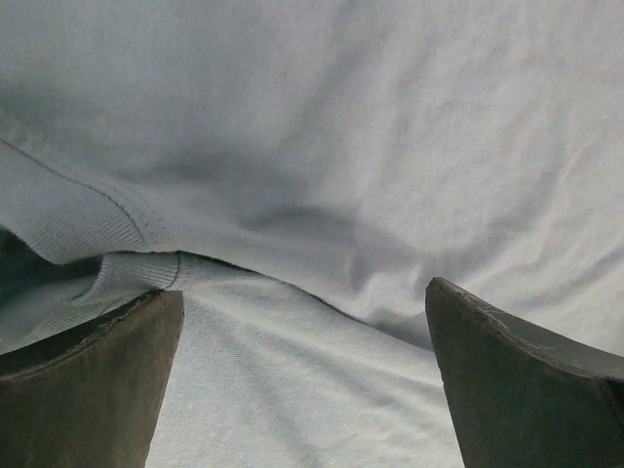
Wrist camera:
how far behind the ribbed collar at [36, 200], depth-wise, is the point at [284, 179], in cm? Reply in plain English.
Roughly 3.8 centimetres.

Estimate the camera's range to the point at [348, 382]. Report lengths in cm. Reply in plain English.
Its depth is about 20.8 centimetres.

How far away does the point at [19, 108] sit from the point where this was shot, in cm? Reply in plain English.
The camera is 11.8 centimetres from the point at [19, 108].

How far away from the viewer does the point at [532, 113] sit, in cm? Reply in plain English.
The depth is 20.2 centimetres.

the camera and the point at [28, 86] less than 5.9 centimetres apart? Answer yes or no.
No.

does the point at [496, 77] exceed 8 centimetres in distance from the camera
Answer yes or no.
Yes.

